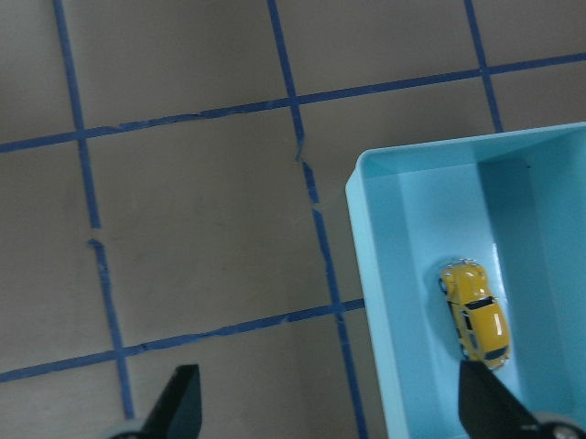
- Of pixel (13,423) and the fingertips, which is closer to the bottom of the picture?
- pixel (13,423)
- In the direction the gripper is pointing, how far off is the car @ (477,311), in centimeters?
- 27.1 centimeters
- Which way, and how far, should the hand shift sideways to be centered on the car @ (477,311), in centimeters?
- 17.5 centimeters to the right
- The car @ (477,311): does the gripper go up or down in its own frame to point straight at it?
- down
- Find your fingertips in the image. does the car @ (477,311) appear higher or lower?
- higher
